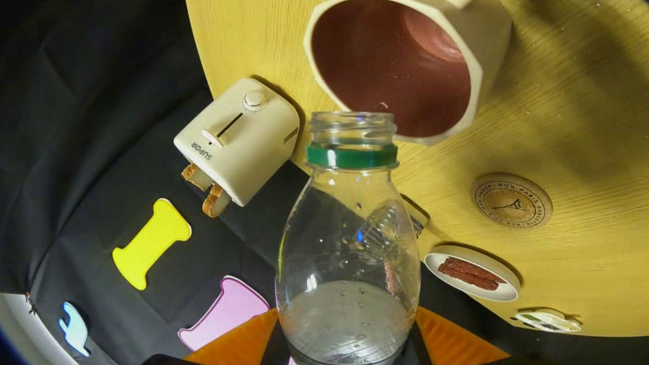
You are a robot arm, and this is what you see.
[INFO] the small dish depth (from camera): 347 mm.
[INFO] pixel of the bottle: 348,264
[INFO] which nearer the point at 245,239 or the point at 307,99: The point at 307,99.
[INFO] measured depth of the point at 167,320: 553 mm.
